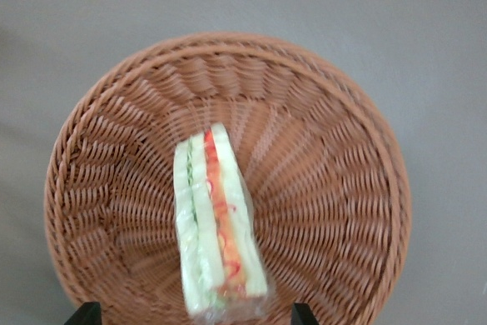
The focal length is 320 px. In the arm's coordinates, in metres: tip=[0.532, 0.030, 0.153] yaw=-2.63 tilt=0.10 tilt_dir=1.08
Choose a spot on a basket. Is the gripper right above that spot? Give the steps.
Basket: at (328, 200)
Spot straight below the gripper: (205, 286)
Gap right in the picture: about 0.097 m
Gap up in the picture: about 0.025 m
Picture right, in the arm's axes = (cos(yaw), sin(yaw)) = (cos(-2.63), sin(-2.63)) = (-0.872, -0.490)
Picture up, in the arm's axes = (-sin(yaw), cos(yaw)) = (0.490, -0.872)
Move = gap right * picture right + gap up * picture up = 0.097 * (-0.872, -0.490) + 0.025 * (0.490, -0.872) = (-0.072, -0.069) m
New position = tip + move = (0.532, 0.030) + (-0.072, -0.069) = (0.460, -0.039) m
Length of the move = sqrt((-0.072)^2 + (-0.069)^2) = 0.100 m
Lined up (within 0.02 m)? 0.100 >= 0.02, so no
